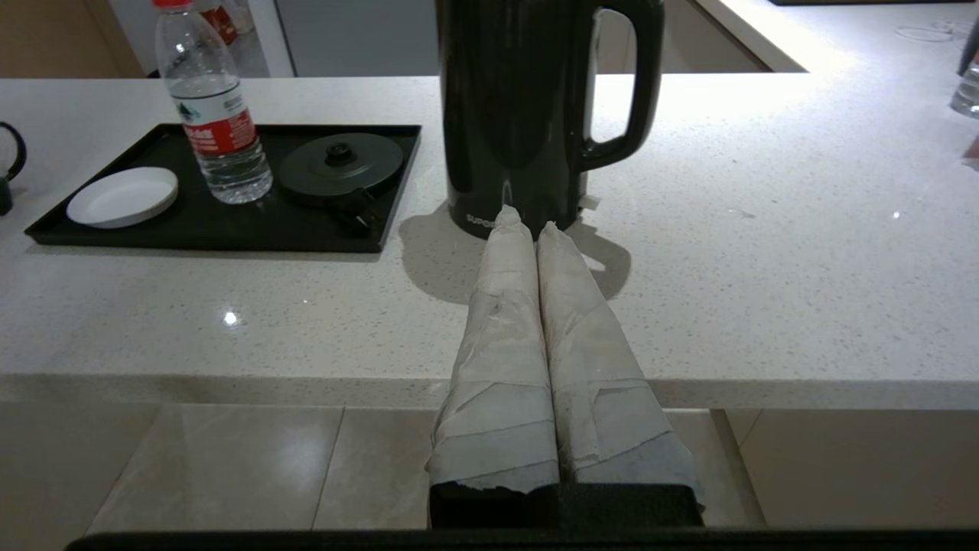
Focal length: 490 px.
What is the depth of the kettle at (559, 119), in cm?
40.4
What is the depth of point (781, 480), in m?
0.982
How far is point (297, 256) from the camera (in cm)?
46.1
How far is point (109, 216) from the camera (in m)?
0.495
